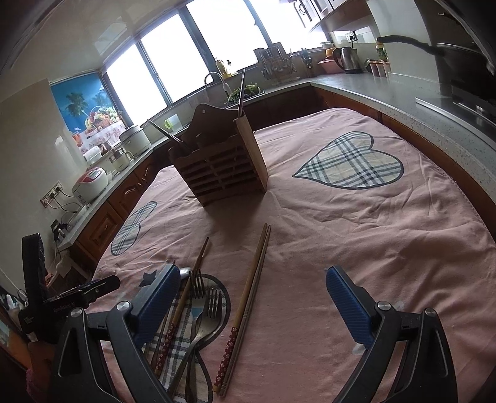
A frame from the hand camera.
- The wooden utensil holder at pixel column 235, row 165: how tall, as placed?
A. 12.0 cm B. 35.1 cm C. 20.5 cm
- A
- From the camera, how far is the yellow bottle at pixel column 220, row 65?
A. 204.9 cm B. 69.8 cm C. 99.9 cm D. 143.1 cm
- D
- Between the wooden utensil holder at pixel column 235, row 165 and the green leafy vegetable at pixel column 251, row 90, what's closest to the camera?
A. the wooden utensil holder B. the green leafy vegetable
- A
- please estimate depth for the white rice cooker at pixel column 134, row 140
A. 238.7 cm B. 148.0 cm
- B
